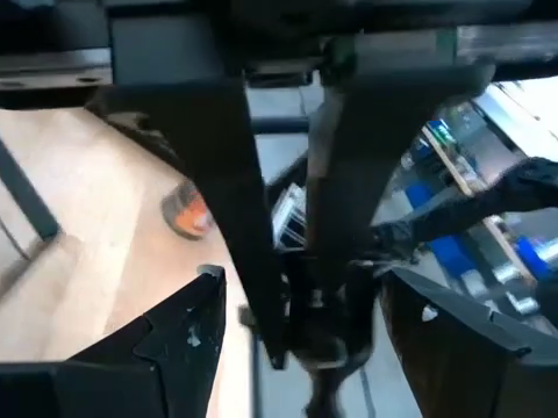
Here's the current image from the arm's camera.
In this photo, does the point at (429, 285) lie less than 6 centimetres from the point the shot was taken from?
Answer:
No
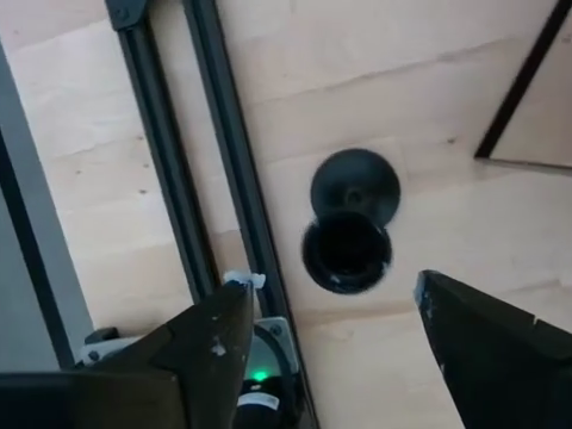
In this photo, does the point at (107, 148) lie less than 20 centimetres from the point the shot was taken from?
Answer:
No
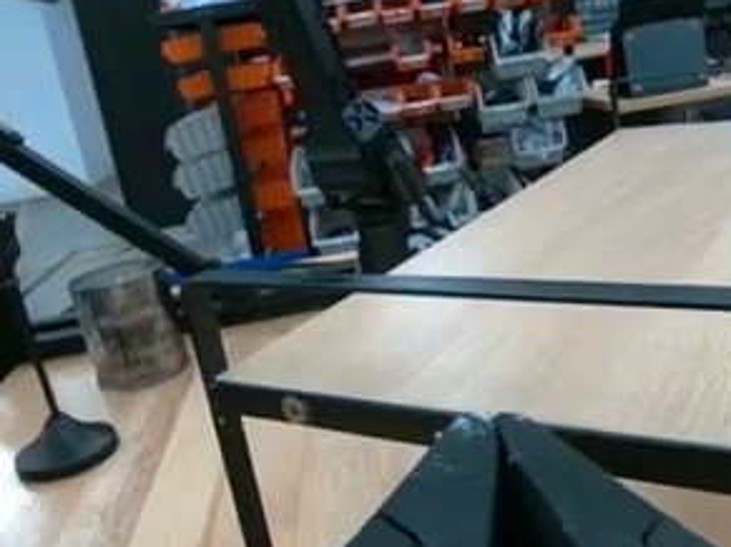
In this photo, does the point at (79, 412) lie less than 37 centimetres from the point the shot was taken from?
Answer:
No
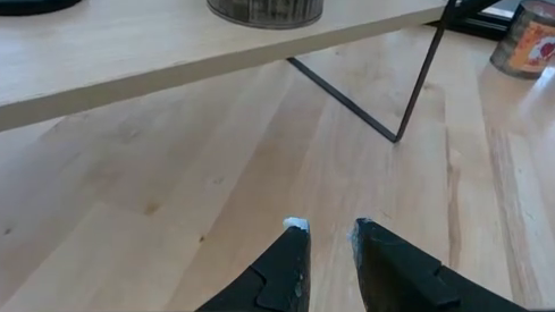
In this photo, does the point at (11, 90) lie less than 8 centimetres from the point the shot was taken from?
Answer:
No
